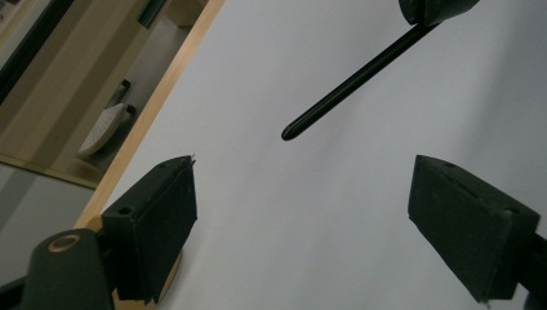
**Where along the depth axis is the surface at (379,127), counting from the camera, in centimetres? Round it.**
23

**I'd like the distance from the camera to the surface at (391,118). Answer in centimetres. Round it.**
23

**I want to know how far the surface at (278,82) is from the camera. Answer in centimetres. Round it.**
32

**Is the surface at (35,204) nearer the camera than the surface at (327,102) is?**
no

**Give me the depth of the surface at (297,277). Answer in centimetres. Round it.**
22

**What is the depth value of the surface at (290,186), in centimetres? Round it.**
25

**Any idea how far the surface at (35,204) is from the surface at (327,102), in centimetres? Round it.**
150

